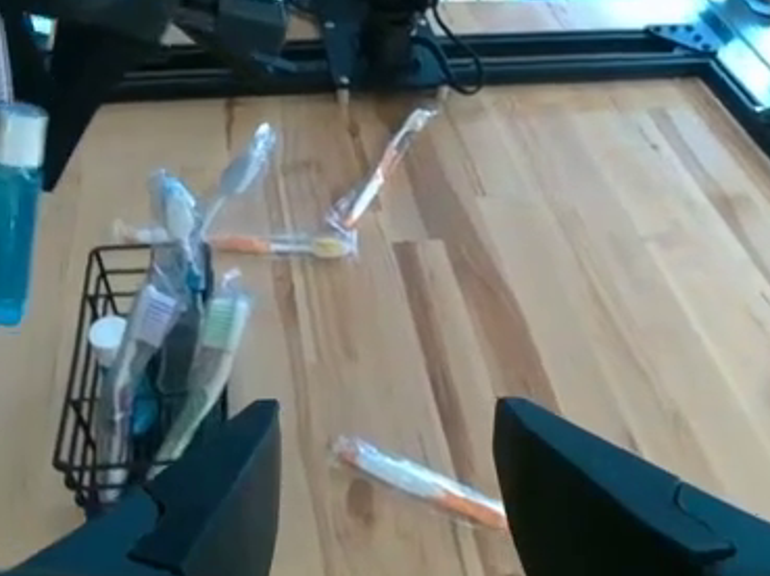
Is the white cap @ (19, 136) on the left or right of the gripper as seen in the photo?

From what I can see, left.

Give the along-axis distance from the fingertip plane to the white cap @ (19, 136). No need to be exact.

Approximately 17 cm.

